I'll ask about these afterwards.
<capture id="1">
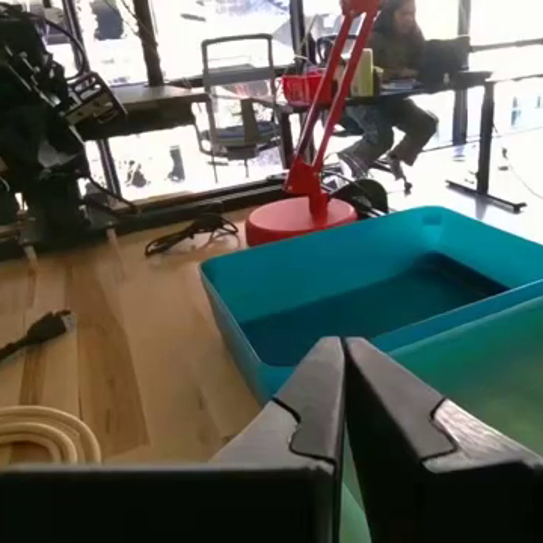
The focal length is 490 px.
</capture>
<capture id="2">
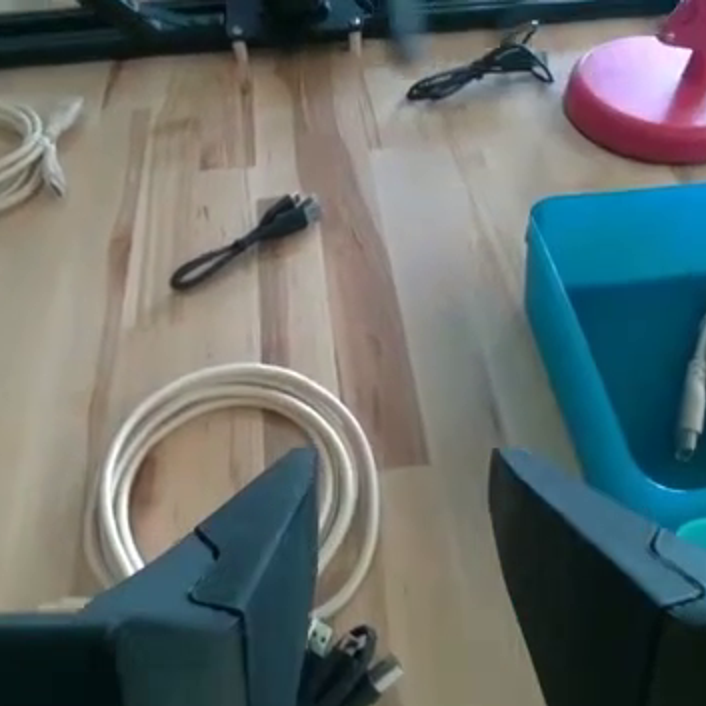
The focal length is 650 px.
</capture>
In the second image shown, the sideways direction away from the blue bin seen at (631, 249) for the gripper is left.
